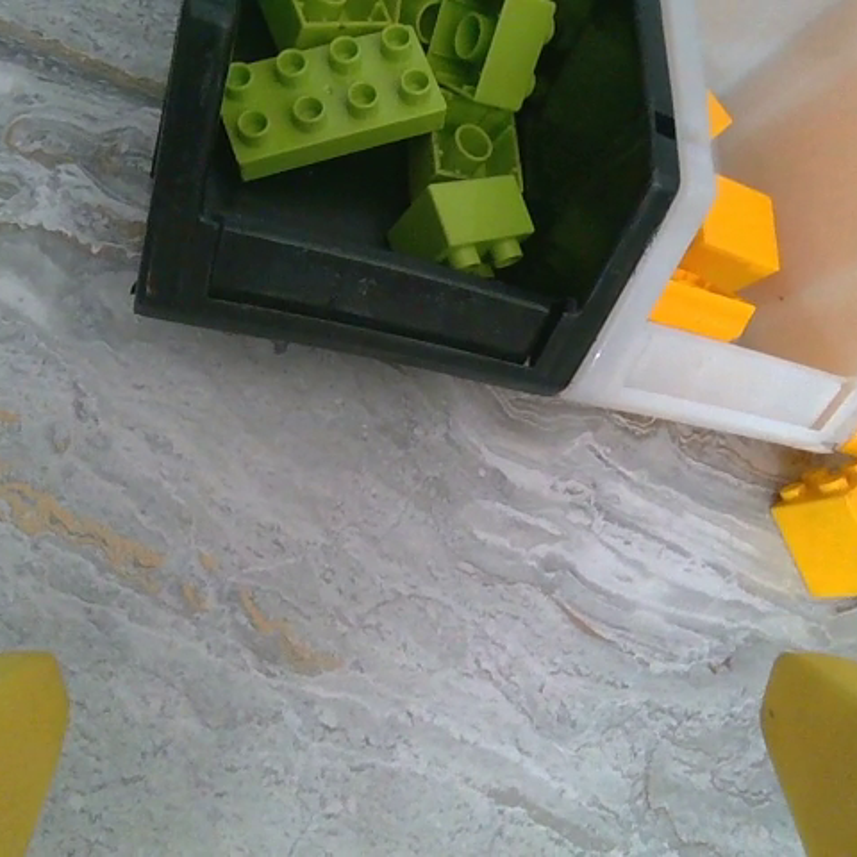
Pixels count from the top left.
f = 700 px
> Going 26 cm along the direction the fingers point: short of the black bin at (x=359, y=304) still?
Nope
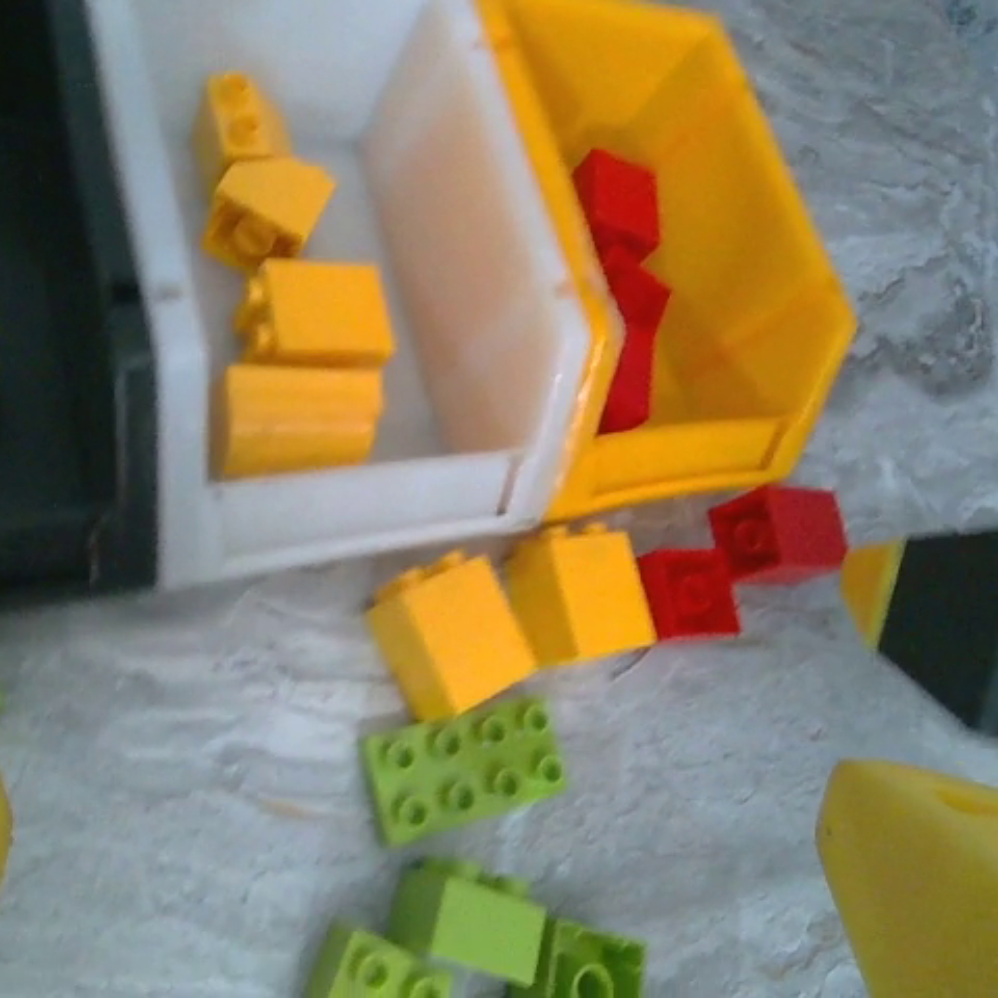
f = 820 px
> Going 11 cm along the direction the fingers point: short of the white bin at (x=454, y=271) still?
Yep
